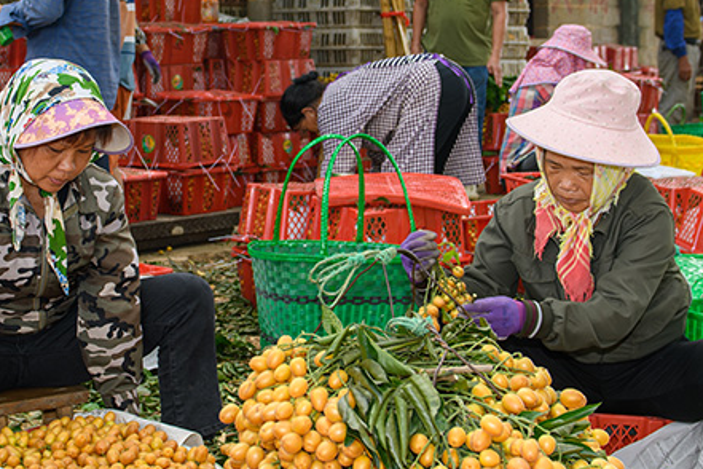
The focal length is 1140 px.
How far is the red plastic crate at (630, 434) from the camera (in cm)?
321.5
